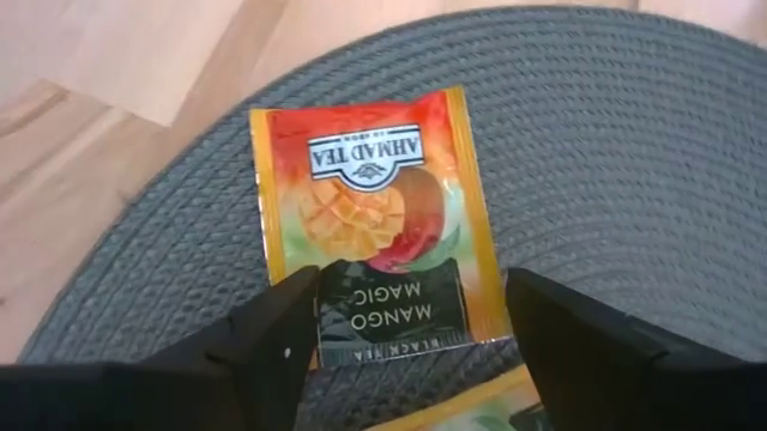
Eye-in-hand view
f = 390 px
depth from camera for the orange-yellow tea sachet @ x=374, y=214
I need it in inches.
4.4 inches.
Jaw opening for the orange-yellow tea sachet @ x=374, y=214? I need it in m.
0.064 meters.
